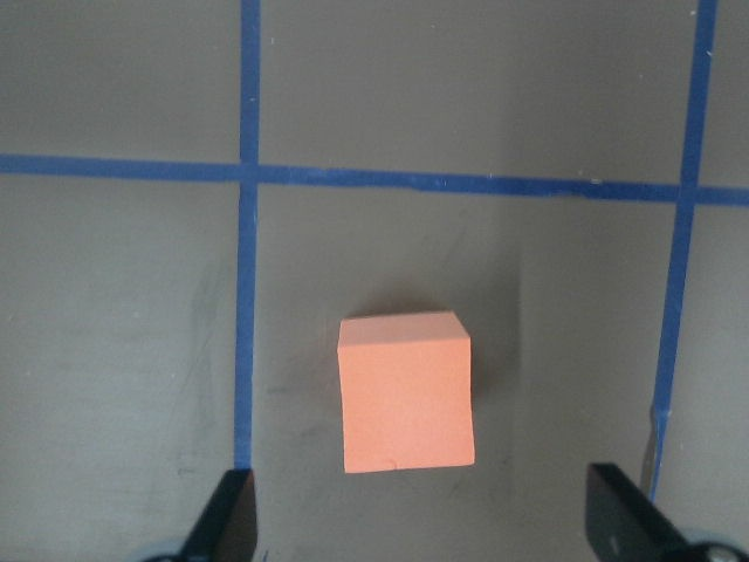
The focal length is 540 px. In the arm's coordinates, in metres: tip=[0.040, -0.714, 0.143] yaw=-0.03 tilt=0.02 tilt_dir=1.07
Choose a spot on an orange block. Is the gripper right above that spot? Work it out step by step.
Orange block: pixel (404, 363)
Going straight down, the gripper lands at: (403, 398)
Offset right in the image ≈ 0.001 m
Offset up in the image ≈ 0.015 m
Image right, in the arm's axes = (cos(yaw), sin(yaw)) = (cos(-0.03), sin(-0.03)) = (1.000, -0.030)
Image up, in the arm's axes = (-sin(yaw), cos(yaw)) = (0.030, 1.000)
Move = offset right · image right + offset up · image up = 0.001 · (1.000, -0.030) + 0.015 · (0.030, 1.000) = (0.001, 0.015) m
Target = tip + move = (0.040, -0.714) + (0.001, 0.015) = (0.041, -0.699) m
Length of the move = √(0.001² + 0.015²) = 0.015 m
Lined up (within 0.02 m)? 0.015 < 0.02, so yes
